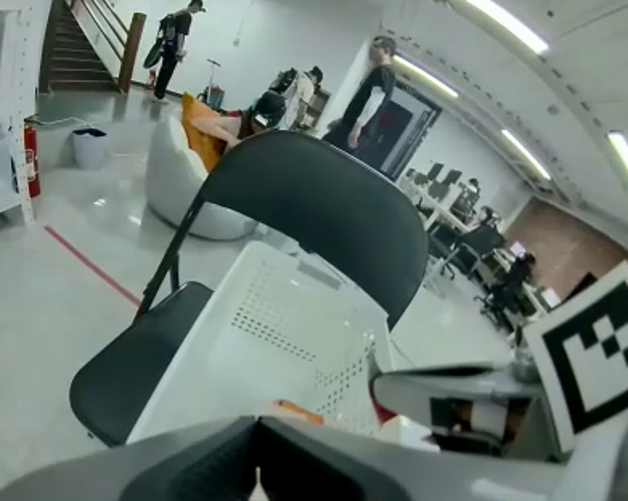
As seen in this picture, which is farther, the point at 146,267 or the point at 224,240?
the point at 224,240

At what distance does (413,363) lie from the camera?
145.7 cm

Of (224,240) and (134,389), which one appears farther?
(224,240)

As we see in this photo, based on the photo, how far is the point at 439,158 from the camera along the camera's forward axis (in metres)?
5.403

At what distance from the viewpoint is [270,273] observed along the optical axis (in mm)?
399

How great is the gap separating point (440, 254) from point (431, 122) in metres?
4.188

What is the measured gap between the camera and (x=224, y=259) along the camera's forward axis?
1274 mm

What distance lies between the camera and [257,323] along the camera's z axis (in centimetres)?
44.2

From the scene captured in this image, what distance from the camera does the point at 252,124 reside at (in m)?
1.391

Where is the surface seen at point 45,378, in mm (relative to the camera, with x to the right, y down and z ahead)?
(-782, 354, 370)

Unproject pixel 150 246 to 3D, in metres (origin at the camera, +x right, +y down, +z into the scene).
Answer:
(-0.808, -0.047, 1.039)

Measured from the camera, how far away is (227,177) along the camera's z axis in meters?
0.419

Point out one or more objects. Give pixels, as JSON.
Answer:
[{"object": "thin slit", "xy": [256, 488]}]

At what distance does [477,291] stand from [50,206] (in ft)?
19.127

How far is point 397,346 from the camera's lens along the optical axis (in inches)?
59.32

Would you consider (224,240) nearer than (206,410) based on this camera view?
No

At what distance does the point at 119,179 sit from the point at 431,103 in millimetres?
6222

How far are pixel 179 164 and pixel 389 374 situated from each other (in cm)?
121.5
